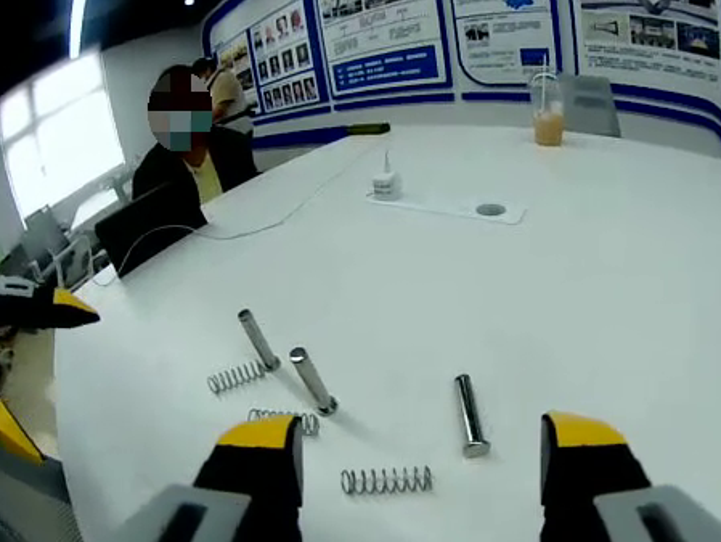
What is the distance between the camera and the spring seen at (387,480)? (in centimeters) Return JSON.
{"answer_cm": 17.4}

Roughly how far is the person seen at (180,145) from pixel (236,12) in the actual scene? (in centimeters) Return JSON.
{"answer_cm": 356.7}

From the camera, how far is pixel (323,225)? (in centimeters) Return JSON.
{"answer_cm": 50.0}

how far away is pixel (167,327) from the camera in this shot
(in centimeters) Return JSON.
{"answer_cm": 36.9}

